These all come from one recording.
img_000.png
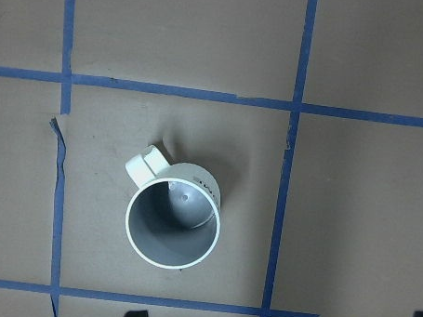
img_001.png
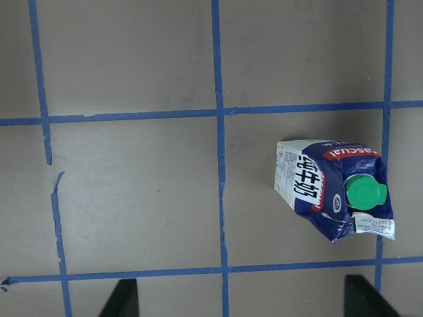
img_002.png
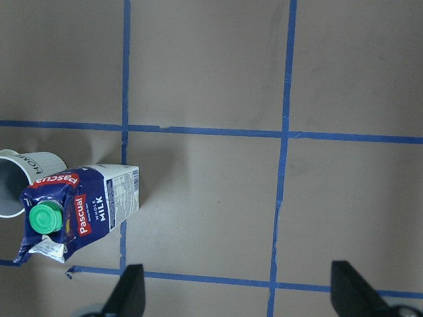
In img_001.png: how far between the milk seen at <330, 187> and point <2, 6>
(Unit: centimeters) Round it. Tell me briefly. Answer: Around 47 cm, point to point.
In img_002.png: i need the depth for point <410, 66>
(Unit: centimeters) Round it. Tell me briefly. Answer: 44 cm, roughly.
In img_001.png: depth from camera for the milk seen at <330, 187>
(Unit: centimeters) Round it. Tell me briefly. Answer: Around 33 cm.
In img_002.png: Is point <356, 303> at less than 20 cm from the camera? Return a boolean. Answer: True
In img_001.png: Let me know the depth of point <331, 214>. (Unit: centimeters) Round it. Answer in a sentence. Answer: It's about 32 cm away.
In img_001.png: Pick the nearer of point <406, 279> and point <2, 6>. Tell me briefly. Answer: point <2, 6>
